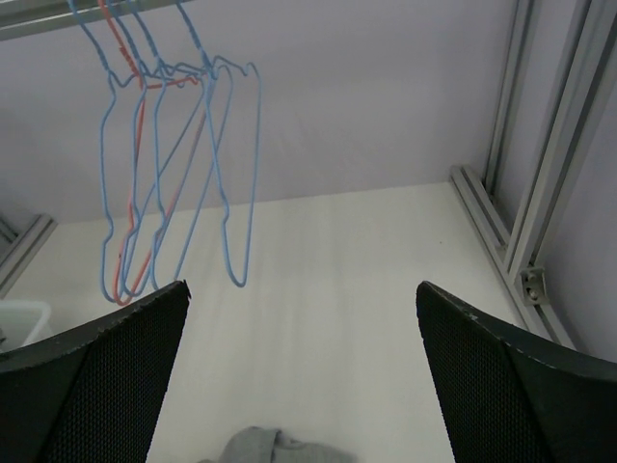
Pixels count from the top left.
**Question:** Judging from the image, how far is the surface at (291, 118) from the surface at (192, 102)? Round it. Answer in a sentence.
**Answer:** The 3D distance between the surface at (291, 118) and the surface at (192, 102) comes to 8 in.

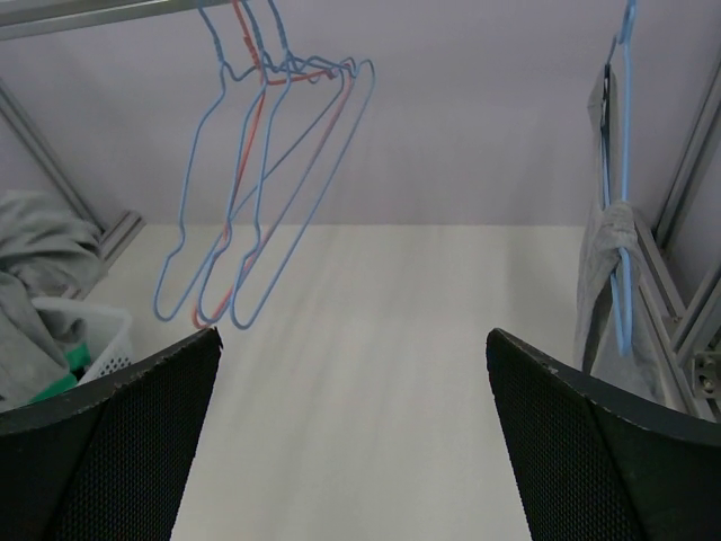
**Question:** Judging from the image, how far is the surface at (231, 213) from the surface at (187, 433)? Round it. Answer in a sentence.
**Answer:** The 3D distance between the surface at (231, 213) and the surface at (187, 433) comes to 33 in.

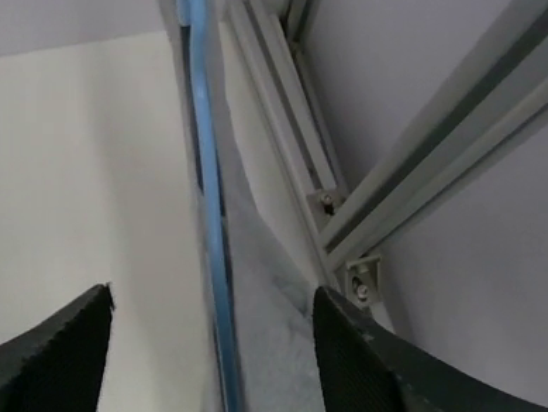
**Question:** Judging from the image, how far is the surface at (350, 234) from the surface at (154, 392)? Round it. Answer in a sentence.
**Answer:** The 3D distance between the surface at (350, 234) and the surface at (154, 392) comes to 9 in.

